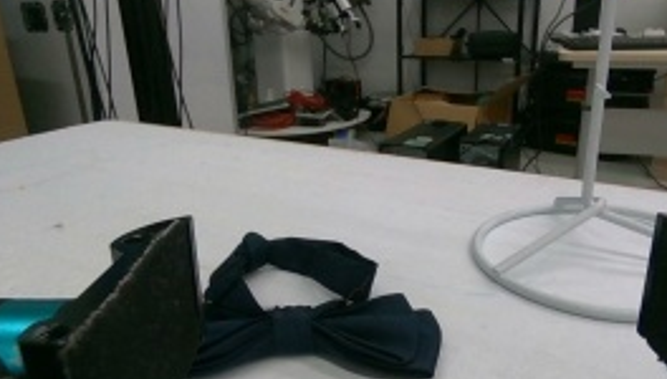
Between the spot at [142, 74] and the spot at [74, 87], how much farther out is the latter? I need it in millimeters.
705 mm
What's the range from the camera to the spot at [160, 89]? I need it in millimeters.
1452 mm
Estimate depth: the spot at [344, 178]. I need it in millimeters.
437 mm
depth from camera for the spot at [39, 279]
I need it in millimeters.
303 mm
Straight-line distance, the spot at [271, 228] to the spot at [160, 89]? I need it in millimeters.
1207 mm
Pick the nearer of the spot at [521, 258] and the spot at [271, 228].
the spot at [521, 258]
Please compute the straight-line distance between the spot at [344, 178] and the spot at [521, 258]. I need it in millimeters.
192 mm
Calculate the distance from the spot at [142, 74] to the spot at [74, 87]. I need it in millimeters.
863 mm
